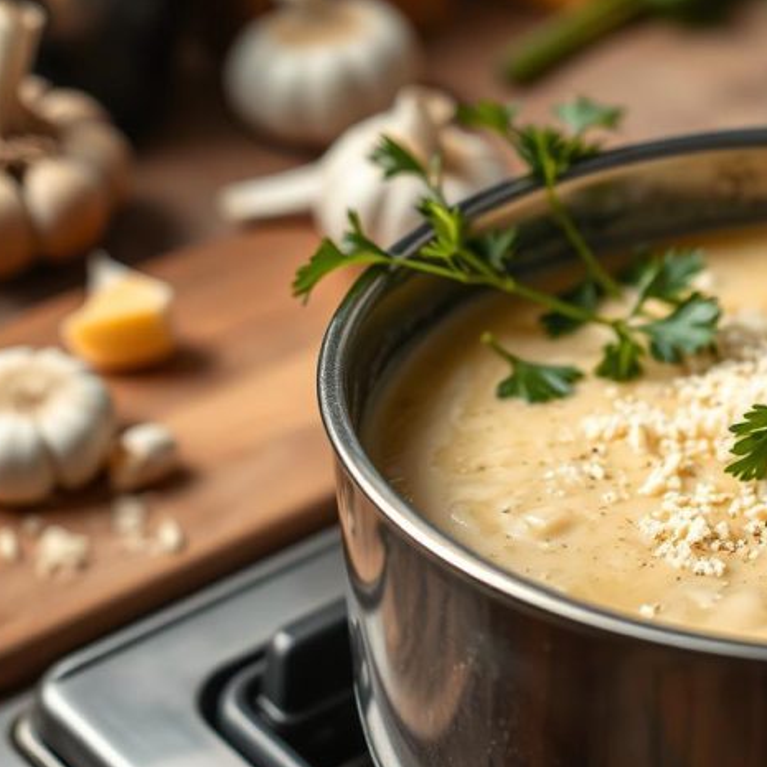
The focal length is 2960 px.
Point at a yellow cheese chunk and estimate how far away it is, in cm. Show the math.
Location: (121, 319)
Edges: (119, 370), (122, 264)
Span in pixels = √((122 - 119)² + (370 - 264)²) = 106 px
Actual span ≈ 3.0 cm
Distance = focal length × actual span / span in pixels = 2960 × 3.0 / 106 = 83.8 cm
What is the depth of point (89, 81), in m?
0.952
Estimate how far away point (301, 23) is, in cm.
96.0
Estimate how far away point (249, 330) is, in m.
0.859
